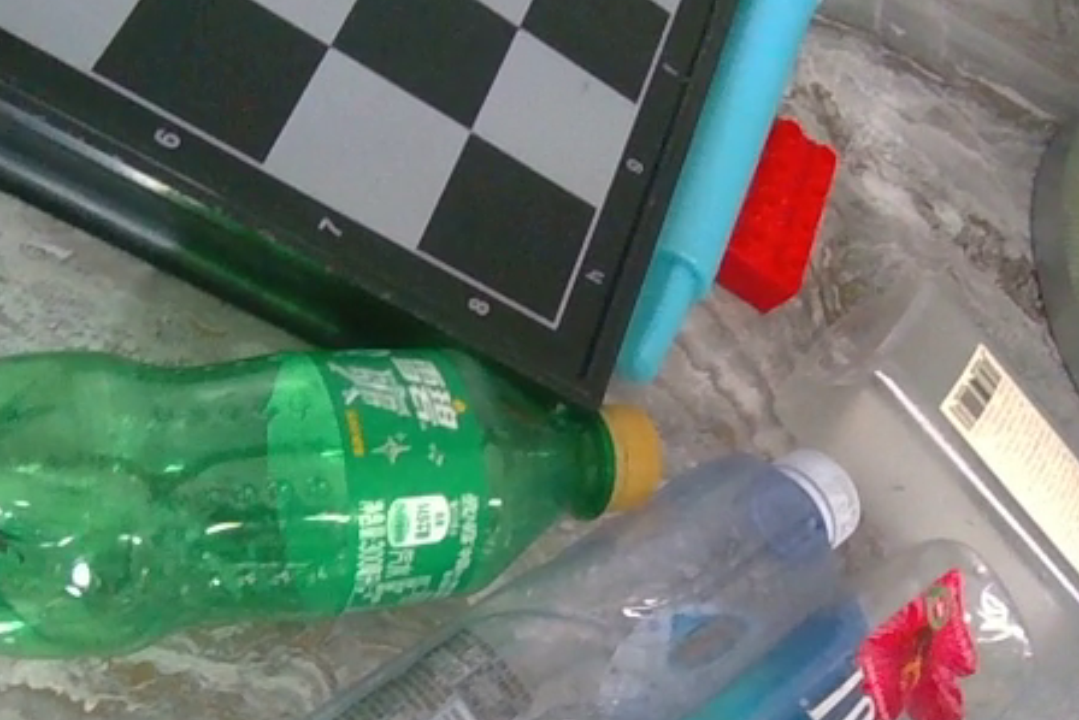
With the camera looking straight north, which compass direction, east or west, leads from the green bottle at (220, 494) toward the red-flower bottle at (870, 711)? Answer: east
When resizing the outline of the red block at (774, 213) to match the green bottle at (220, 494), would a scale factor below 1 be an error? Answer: yes
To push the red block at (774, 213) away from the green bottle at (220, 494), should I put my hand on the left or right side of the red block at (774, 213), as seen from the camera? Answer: left
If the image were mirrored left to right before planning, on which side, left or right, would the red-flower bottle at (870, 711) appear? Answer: left
